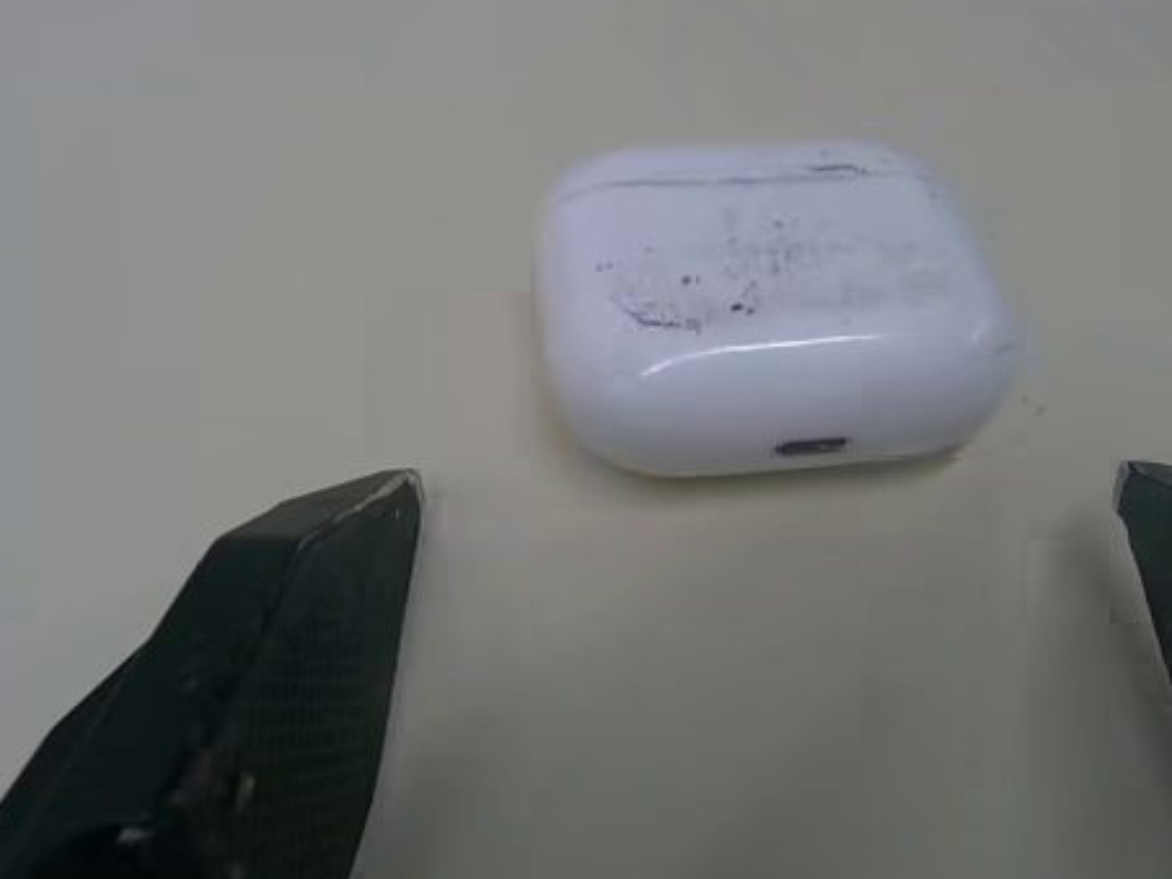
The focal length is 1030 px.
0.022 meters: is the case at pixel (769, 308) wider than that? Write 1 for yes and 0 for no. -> 1
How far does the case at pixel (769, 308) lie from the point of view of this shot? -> roughly 10 centimeters
